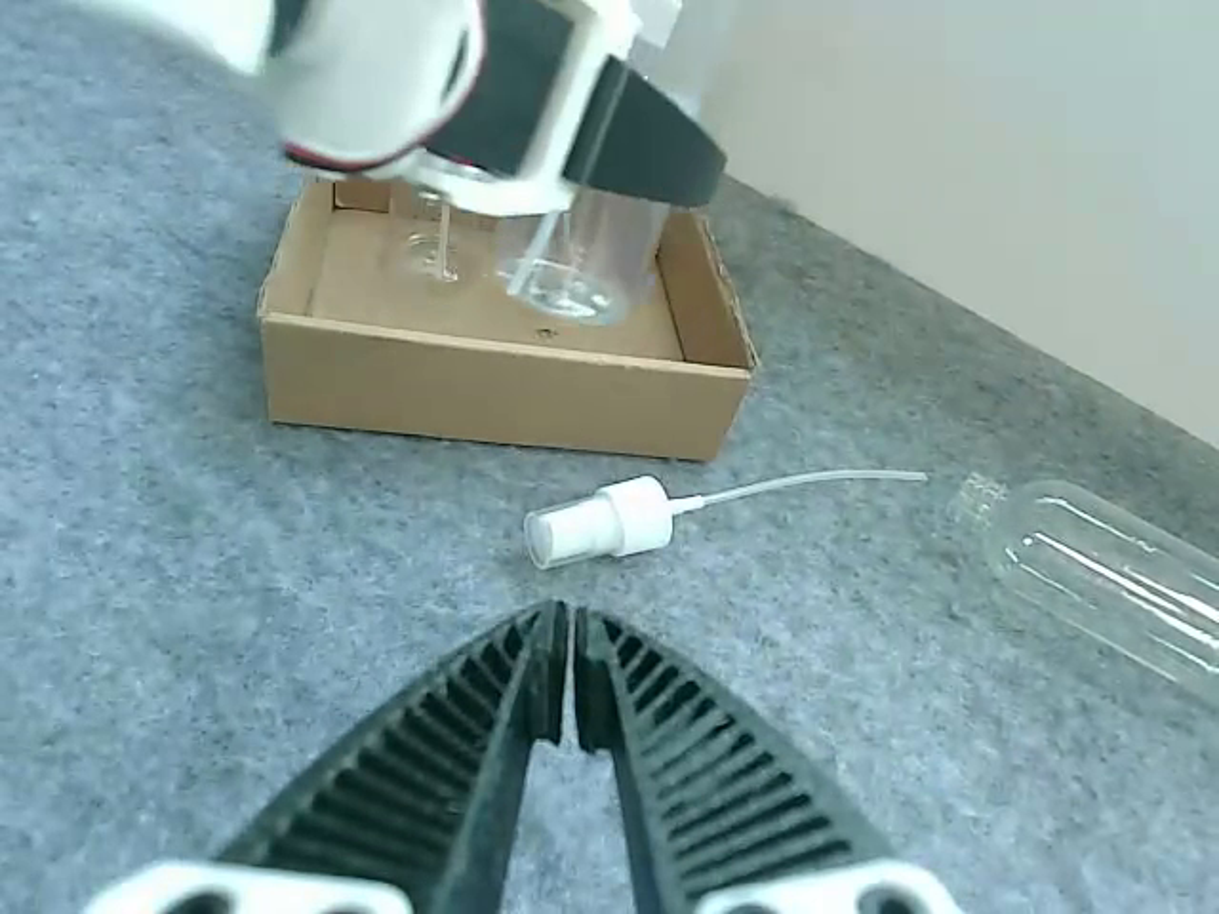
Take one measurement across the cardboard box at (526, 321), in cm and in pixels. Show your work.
True span ~ 15.6 cm
Edges: (259, 296), (749, 342)
Apparent span = sqrt((749 - 259)**2 + (342 - 296)**2) = 492 px
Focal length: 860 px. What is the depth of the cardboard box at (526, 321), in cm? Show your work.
Distance from the camera = focal length * true span / apparent span = 860 * 15.6 / 492 = 27.3 cm
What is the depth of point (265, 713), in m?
0.207
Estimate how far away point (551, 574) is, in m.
0.257
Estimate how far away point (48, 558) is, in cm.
22.3
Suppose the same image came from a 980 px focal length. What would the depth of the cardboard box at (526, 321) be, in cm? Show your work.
Distance from the camera = focal length * true span / apparent span = 980 * 15.6 / 492 = 31.1 cm
